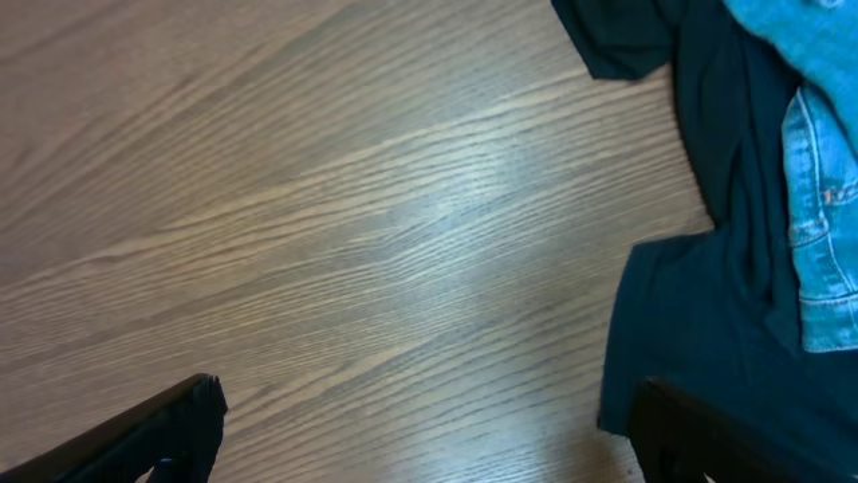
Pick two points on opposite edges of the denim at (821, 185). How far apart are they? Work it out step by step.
Real span ≈ 16.7 cm
Edge pixels: (817, 88), (830, 351)
Apparent span = √((830 − 817)² + (351 − 88)²) = 263 px
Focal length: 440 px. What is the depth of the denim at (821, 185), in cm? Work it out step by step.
Distance = focal length × real span / apparent span = 440 × 16.7 / 263 = 27.9 cm
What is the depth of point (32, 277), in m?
0.42
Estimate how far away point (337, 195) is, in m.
0.36
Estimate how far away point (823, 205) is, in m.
0.26
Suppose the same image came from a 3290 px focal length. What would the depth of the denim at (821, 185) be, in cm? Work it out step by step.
Distance = focal length × real span / apparent span = 3290 × 16.7 / 263 = 208.9 cm
